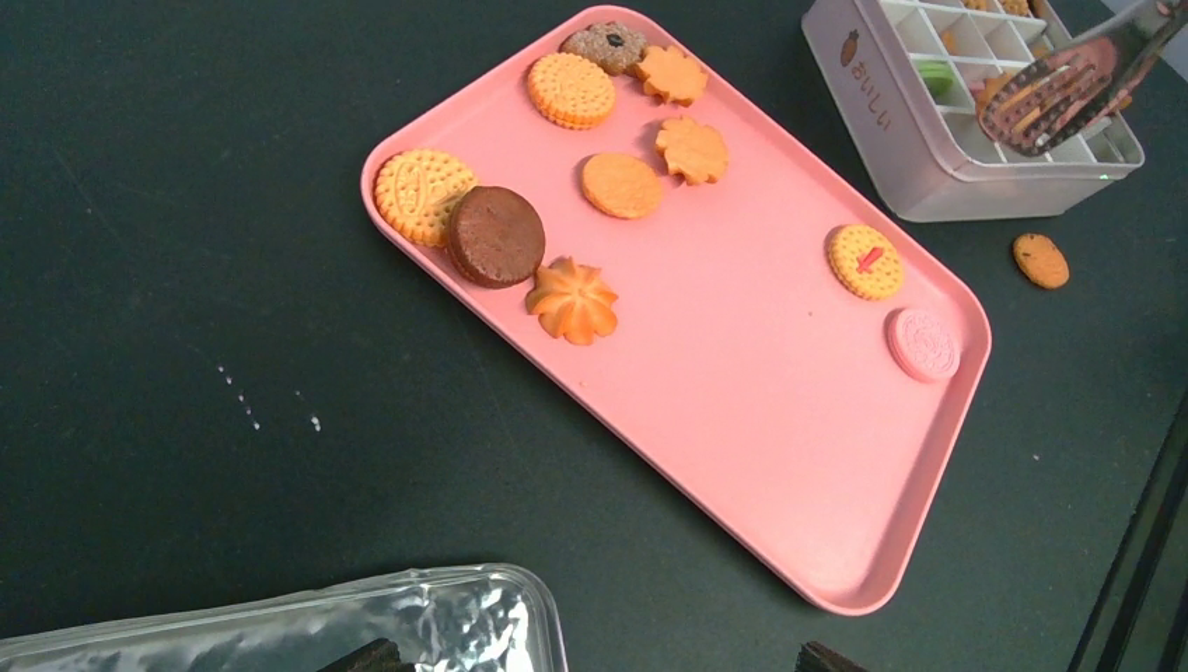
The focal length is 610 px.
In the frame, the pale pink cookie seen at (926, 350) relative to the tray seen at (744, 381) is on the right.
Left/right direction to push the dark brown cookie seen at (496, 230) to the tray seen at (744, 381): right.
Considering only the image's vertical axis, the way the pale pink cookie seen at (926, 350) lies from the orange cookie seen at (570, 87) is down.
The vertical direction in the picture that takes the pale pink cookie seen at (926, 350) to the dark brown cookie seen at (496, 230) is up.
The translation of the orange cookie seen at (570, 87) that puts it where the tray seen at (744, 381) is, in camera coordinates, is 0.09 m right, 0.16 m down and 0.03 m back.
